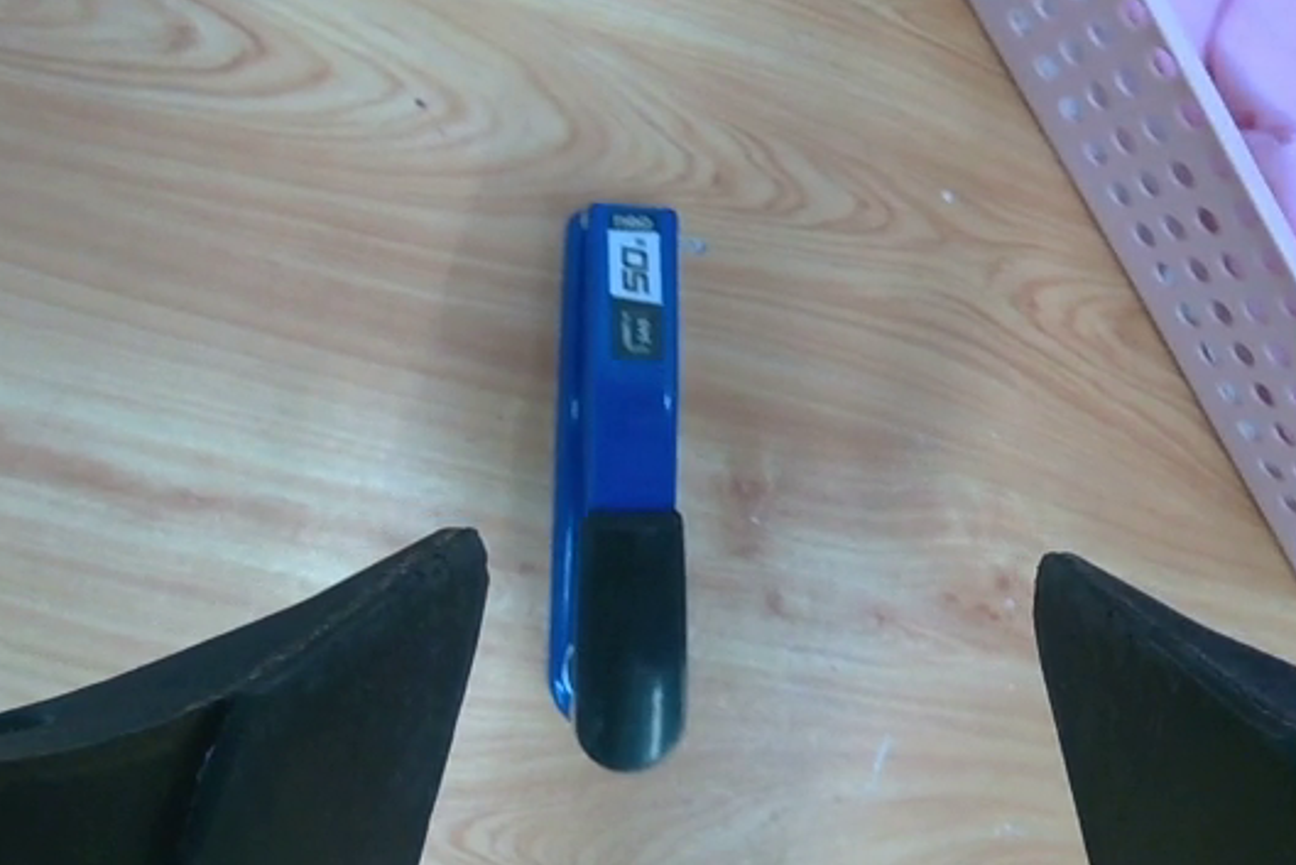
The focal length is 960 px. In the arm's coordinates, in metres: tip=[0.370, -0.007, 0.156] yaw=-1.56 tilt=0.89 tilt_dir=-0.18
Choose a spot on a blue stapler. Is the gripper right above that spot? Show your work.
Blue stapler: at (616, 608)
Going straight down, the gripper lands at: (674, 519)
Offset right in the image ≈ -0.014 m
Offset up in the image ≈ -0.022 m
Image right, in the arm's axes = (cos(yaw), sin(yaw)) = (cos(-1.56), sin(-1.56)) = (0.011, -1.000)
Image up, in the arm's axes = (-sin(yaw), cos(yaw)) = (1.000, 0.011)
Move = offset right × image right + offset up × image up = -0.014 × (0.011, -1.000) + (-0.022) × (1.000, 0.011) = (-0.022, 0.014) m
Goal = tip + move = (0.370, -0.007) + (-0.022, 0.014) = (0.348, 0.007) m
Length of the move = √((-0.022)² + 0.014²) = 0.026 m
Lined up (within 0.02 m)? 0.026 ≥ 0.02, so no
